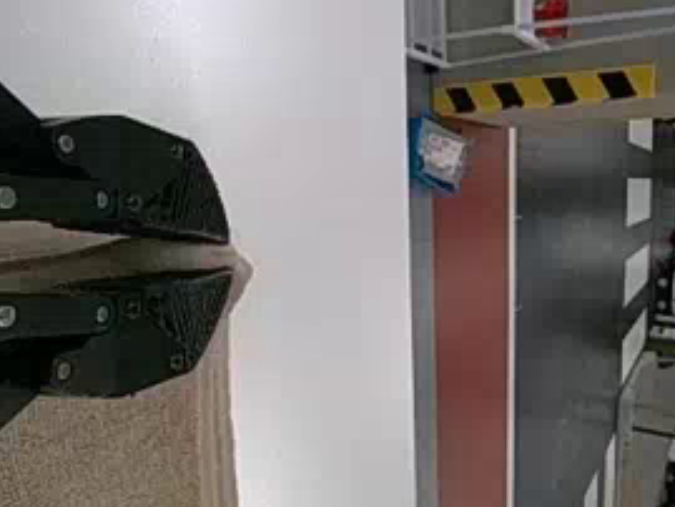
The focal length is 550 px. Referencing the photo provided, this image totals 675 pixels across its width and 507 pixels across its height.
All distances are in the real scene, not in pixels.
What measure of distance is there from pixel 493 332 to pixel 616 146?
333.9cm

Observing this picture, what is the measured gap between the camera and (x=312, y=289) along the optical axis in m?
0.358

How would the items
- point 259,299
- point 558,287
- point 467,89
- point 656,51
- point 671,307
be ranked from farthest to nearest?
point 671,307, point 558,287, point 467,89, point 656,51, point 259,299

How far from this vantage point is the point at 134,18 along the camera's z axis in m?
0.255

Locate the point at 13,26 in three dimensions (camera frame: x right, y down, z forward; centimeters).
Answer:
(-11.9, -8.5, 21.9)

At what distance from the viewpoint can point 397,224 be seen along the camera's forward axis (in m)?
0.428

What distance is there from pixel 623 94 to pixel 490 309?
1351mm

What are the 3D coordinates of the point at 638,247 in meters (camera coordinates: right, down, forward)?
(3.829, -0.081, 6.472)

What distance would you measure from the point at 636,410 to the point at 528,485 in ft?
11.794

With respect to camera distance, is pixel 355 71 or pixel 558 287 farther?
pixel 558 287

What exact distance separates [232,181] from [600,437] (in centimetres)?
585.0

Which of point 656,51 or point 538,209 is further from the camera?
point 538,209

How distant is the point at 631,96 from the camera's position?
164.8cm

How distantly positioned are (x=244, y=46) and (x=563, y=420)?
431.9cm

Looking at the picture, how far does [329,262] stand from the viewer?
37.0 cm

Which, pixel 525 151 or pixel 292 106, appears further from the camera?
pixel 525 151

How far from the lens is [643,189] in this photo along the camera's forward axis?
665.2 centimetres

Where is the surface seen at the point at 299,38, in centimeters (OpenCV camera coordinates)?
(-2.2, -13.0, 33.6)

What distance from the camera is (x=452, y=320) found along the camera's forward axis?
7.770 feet

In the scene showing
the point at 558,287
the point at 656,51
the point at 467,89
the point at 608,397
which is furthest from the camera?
the point at 608,397

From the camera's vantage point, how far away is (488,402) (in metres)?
2.741

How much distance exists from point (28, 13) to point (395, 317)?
302 millimetres

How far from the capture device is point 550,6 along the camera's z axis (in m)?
1.587
